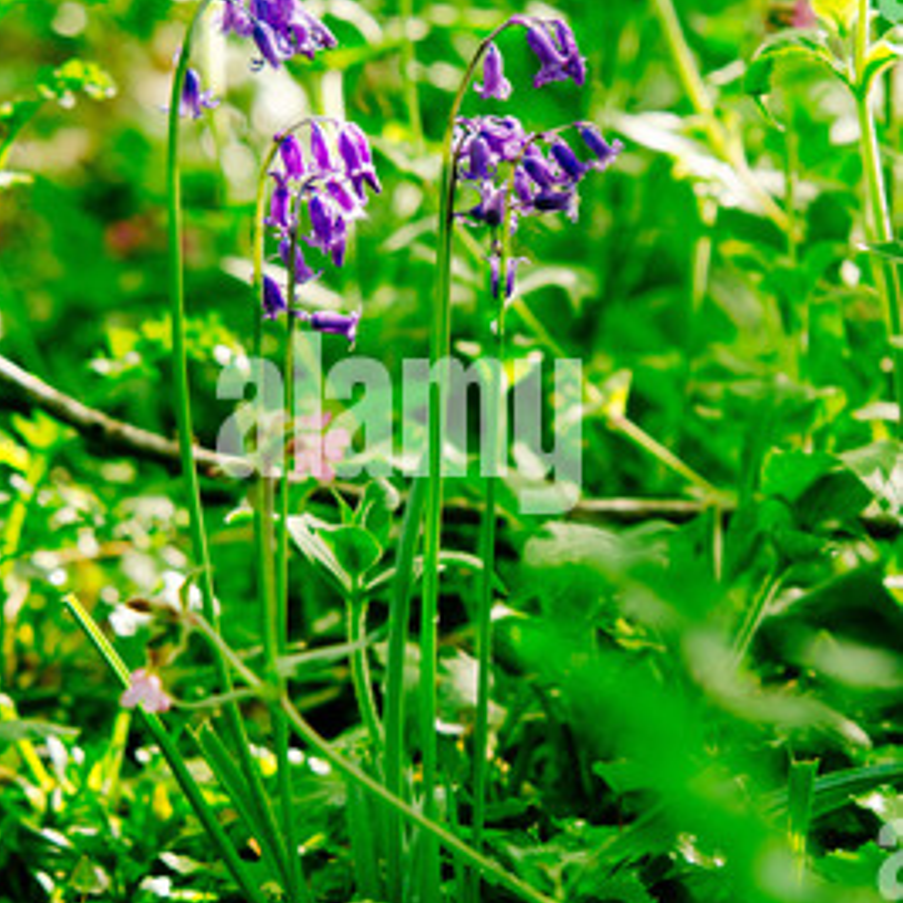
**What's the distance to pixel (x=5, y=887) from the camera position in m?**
0.927 m

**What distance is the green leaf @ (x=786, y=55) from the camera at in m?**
0.783 m

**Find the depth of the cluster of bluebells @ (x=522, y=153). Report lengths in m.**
0.720 m

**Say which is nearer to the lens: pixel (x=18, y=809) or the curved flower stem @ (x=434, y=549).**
the curved flower stem @ (x=434, y=549)

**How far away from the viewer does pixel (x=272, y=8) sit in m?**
0.707 m

